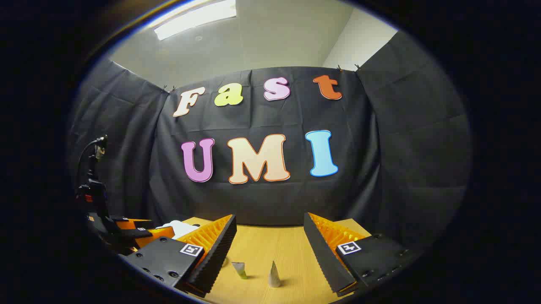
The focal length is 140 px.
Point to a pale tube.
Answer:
(274,275)

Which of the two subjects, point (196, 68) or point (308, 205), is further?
point (196, 68)

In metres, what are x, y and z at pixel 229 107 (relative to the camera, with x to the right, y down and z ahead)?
(-0.316, -0.435, 0.952)

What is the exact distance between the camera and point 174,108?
1.037 meters

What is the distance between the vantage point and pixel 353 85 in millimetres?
900

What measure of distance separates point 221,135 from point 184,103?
26.36 inches

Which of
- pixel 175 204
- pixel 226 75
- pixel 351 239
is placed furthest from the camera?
pixel 226 75

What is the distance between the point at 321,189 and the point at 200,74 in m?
3.115

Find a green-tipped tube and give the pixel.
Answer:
(239, 270)

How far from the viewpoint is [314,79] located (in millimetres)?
963

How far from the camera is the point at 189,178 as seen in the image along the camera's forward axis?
84.4cm

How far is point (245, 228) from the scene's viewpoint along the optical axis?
758mm

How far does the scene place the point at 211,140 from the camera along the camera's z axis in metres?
0.862

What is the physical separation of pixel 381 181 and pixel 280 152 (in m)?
0.796

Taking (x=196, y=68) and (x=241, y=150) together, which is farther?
(x=196, y=68)

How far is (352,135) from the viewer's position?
81.0 cm

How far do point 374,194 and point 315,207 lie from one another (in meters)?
0.480

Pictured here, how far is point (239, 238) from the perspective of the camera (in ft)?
2.033

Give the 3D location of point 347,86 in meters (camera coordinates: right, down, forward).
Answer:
(0.680, -0.706, 0.906)
